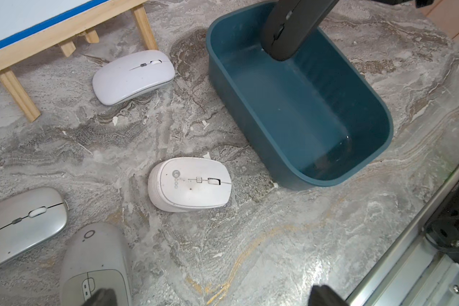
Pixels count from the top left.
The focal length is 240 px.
If the picture were mirrored vertically, on which side of the grey logo would the slim black mouse seen at 295,18 show up, left or right?
right
Would a block dropped immediately to the image-right of the slim black mouse seen at 295,18 crowd the space between the slim black mouse seen at 295,18 and the grey logo?
no
With pixel columns counted from the left edge, is the pale grey oval mouse seen at 94,265's column minus the centre column negative or positive?
negative
Would a small pan to the left move the flat white mouse seen at 133,77 closer to the edge of the picture?
no
A tight bounding box around the pale grey oval mouse seen at 94,265 must grow to also include the flat silver mouse seen at 7,232. Which side edge has to be pushed outward, the right or left one?
left
If the hand sits mid-frame, which side of it, left or right, has less room to spare because of the flat silver mouse seen at 7,232?
left
